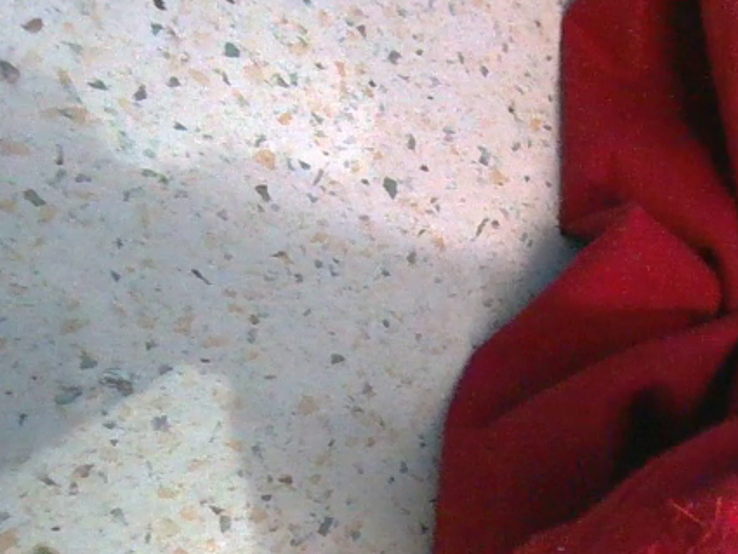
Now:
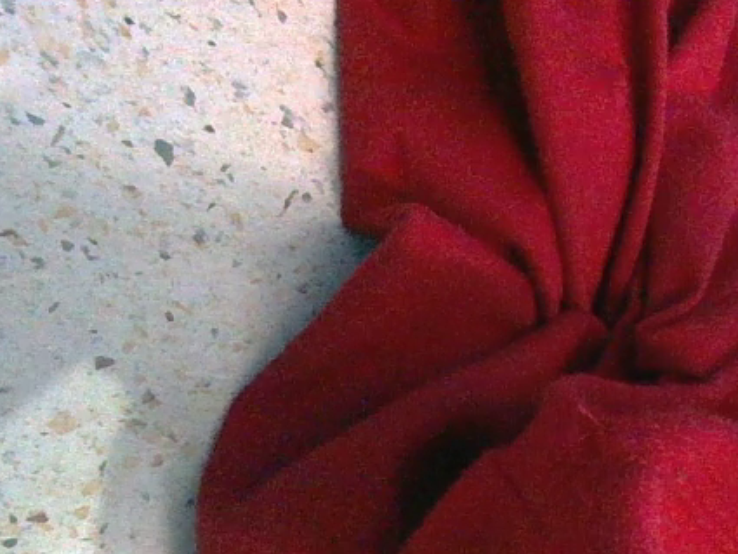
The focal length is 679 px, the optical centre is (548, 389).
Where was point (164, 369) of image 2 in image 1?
[379, 366]
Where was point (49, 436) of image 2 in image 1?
[297, 416]
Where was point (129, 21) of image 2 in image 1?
[372, 84]
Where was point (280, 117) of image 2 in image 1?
[478, 156]
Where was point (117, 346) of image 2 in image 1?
[347, 346]
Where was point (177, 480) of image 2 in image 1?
[384, 459]
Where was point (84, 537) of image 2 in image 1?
[315, 499]
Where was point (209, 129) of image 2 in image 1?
[424, 168]
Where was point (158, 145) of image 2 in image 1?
[386, 182]
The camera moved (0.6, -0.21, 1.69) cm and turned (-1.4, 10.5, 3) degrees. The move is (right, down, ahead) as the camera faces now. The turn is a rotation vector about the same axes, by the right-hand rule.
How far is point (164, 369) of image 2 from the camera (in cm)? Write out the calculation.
Match in image 1: (379, 366)
Lens distortion: small
Without the rotation = (379, 366) rotated by (1.4, -10.5, -3) degrees = (237, 360)
Parallax in x = 237 - 164 = 73 px
Pixels from centre = 237 - 548 = -311 px
Depth = (focal length * move right - pixels from centre * move ahead) / parallax = (679 * 0.6 - (-311) * 1.69) / 73 = (407.4 - (-525.59)) / 73 = 932.99 / 73 = 12.8 cm
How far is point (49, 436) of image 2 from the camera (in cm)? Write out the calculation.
Match in image 1: (297, 416)
Lens distortion: too large to triangulate
Depth ~ 10.8 cm
